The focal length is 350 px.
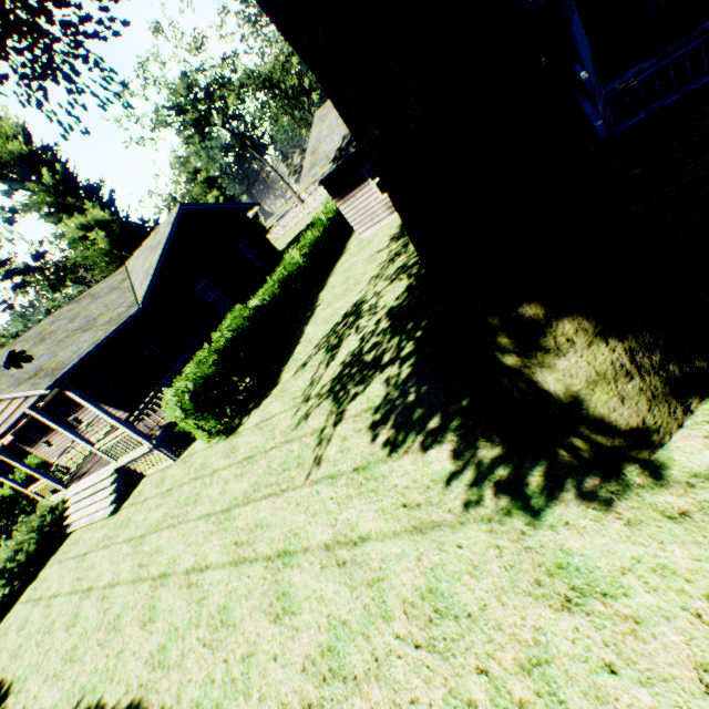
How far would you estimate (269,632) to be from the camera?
16.8ft

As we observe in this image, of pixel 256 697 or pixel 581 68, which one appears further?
pixel 581 68

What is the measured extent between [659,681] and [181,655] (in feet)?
21.9

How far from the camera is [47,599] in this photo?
1142 centimetres

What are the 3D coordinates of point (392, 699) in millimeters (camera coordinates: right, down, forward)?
(390, 3517, 3613)

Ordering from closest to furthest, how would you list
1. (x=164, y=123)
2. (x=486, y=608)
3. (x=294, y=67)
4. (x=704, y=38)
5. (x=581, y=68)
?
1. (x=486, y=608)
2. (x=704, y=38)
3. (x=581, y=68)
4. (x=164, y=123)
5. (x=294, y=67)

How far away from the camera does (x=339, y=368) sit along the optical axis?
9.62 m

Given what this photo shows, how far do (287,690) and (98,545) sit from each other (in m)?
11.1

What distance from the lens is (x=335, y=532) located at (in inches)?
223

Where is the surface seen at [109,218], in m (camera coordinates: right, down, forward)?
(-18.25, -10.09, 26.36)

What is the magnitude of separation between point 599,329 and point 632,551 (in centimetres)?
206

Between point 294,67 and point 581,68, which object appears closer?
point 581,68

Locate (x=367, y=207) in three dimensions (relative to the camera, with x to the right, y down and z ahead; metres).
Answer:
(0.61, -7.03, 16.98)

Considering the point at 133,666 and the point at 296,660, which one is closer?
the point at 296,660

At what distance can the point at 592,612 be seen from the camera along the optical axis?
3.13m

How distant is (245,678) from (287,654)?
77 cm

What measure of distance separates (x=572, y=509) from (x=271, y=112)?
85.6 m

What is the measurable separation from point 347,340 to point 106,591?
915cm

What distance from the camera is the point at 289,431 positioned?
8.94m

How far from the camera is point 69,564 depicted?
12406mm

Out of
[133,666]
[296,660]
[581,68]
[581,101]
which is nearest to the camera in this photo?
[296,660]

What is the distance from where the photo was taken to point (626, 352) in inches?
128

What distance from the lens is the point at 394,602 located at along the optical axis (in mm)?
4285
